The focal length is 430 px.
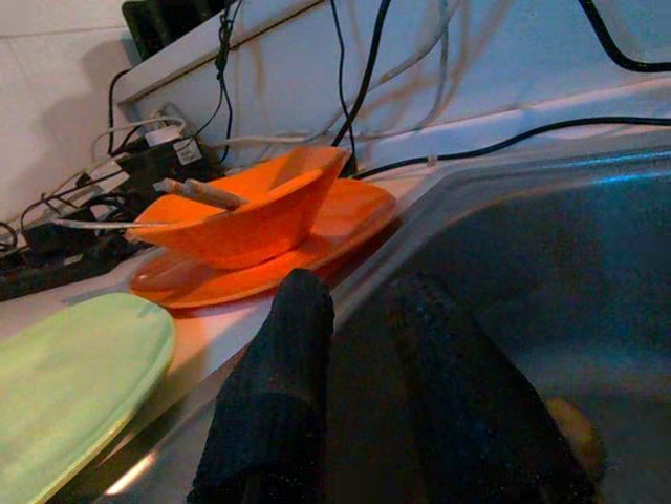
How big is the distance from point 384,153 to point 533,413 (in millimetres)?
463

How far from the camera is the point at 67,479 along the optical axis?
5.82 inches

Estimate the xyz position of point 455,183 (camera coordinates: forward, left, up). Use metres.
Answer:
(0.375, -0.109, 0.058)

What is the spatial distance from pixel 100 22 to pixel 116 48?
0.048 m

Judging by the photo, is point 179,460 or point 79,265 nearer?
point 179,460

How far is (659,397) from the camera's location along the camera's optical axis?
313 mm

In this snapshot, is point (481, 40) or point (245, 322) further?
point (481, 40)

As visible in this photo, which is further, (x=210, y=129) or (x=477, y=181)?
(x=210, y=129)

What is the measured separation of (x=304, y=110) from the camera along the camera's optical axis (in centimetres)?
54.4

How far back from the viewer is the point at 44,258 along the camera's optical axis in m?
0.493

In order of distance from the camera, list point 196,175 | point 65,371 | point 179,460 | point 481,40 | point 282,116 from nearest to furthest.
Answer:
point 179,460 → point 65,371 → point 481,40 → point 282,116 → point 196,175

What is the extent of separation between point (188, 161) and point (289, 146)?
0.606 feet

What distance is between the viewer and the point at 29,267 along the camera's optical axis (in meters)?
0.511

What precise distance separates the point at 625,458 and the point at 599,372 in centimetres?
6.7

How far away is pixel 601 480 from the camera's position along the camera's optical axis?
0.284 m

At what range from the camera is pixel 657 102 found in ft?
1.084

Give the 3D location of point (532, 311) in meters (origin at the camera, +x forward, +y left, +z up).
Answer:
(0.340, -0.161, -0.052)

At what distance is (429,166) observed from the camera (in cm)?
44.8

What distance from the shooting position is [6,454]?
195mm

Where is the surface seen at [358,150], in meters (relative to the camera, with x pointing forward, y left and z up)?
(0.526, -0.029, 0.121)

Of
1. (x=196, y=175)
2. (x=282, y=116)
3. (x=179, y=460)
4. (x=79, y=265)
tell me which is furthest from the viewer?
(x=196, y=175)

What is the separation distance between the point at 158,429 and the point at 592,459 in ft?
0.949

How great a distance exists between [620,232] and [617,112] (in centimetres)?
11.7
